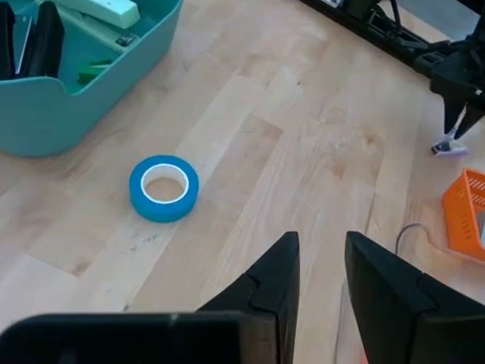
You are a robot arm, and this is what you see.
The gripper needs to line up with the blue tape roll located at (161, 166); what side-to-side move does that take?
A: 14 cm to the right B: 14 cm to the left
B
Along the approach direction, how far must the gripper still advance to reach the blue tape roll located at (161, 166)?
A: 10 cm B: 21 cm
B
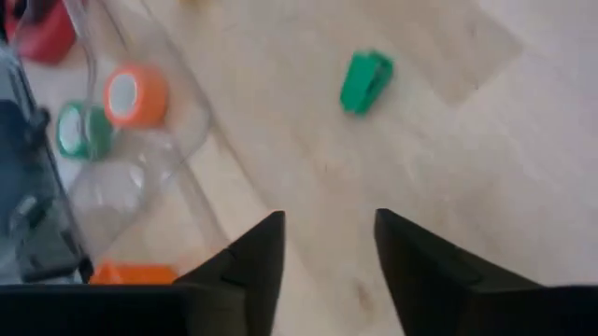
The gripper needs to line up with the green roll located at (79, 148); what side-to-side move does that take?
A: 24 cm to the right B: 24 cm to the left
B
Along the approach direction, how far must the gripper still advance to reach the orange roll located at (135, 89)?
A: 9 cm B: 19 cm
B
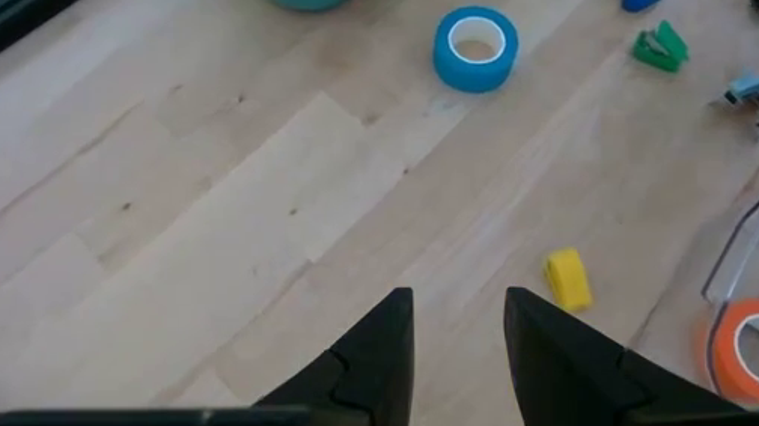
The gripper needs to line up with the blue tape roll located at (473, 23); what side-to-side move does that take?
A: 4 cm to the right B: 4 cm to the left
A
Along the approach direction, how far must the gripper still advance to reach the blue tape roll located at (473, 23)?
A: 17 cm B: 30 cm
B
